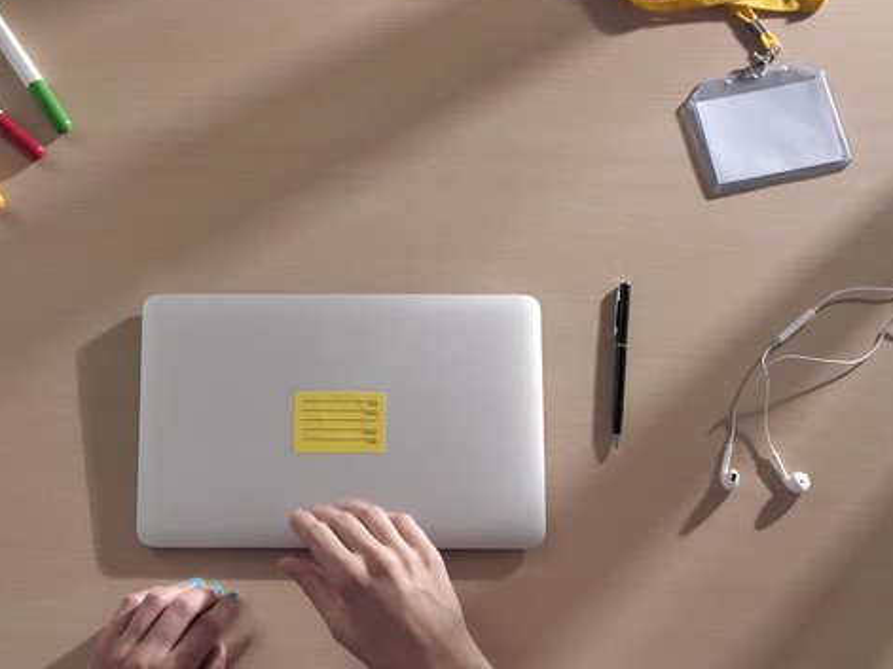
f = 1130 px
**Question:** Along whichever side is longest, how long is the silver laptop lid (inches)?
**Answer:** ~11.5 inches

**Question:** Is the id card badge small enough across to fit a 7.8 inches opening?
**Answer:** yes

**Question:** Estimate depth: the yellow sticky note. Report lengths in inches.
**Answer:** ~32.7 inches

**Question:** How long is the yellow sticky note physically (inches)?
**Answer:** ~2.6 inches

